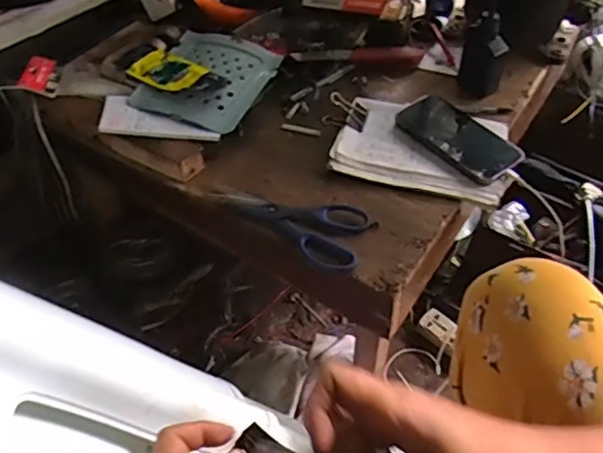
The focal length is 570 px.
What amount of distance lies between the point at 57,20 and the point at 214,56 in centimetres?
26.2

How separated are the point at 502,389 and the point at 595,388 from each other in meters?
0.062

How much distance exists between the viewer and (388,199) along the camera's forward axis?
27.02 inches

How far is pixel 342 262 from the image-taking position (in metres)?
0.627

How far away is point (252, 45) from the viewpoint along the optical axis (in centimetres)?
84.7

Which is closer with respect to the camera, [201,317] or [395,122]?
[395,122]

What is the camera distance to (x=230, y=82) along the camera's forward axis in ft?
2.601

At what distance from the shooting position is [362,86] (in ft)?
2.777

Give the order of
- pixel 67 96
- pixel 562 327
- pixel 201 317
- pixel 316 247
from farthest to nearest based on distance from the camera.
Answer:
pixel 201 317, pixel 67 96, pixel 316 247, pixel 562 327

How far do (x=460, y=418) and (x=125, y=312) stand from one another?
2.682ft

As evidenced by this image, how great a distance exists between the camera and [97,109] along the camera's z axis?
2.547ft

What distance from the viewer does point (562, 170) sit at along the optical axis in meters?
1.013

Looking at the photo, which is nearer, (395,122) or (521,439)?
(521,439)

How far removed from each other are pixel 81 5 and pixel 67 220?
1.116 feet

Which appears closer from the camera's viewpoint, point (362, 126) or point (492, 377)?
point (492, 377)

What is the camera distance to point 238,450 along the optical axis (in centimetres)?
34.6

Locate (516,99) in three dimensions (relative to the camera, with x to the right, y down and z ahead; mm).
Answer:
(305, -180, 812)

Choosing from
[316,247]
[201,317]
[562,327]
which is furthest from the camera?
[201,317]

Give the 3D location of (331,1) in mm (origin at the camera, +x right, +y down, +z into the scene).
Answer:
(44, -327, 835)

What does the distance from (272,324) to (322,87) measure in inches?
15.71

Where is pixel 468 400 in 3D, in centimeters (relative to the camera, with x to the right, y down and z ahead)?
(13.3, 13.9, 45.8)

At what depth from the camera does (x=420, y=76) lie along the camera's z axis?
85.1cm

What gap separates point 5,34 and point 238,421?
68.9 centimetres
